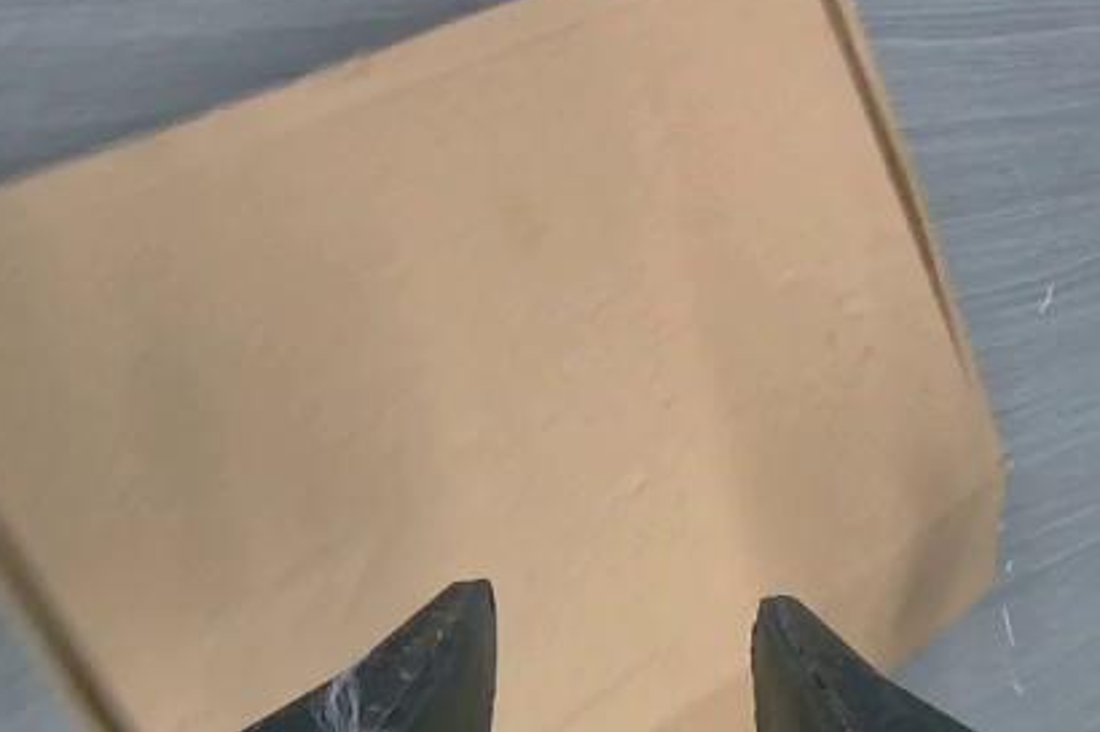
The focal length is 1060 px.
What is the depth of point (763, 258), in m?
0.292
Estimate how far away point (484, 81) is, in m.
0.254
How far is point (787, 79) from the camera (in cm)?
29.4
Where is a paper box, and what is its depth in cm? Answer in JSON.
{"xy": [414, 341], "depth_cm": 24.7}
